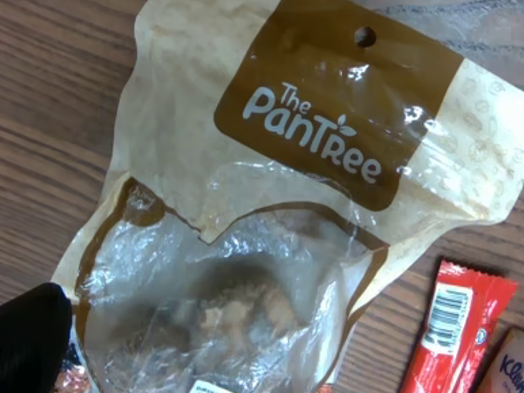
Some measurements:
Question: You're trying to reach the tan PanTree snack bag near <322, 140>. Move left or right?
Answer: right

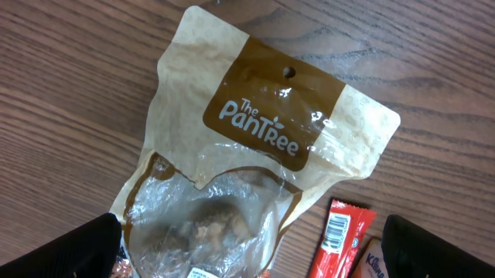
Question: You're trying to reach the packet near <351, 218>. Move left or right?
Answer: right

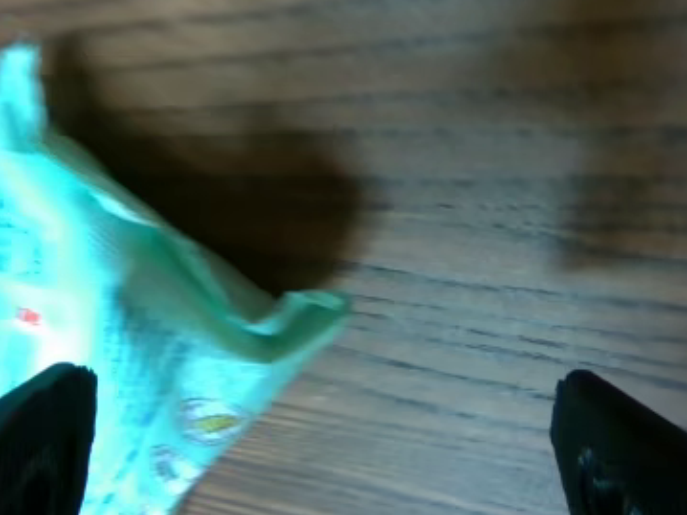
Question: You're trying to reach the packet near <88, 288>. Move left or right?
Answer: left

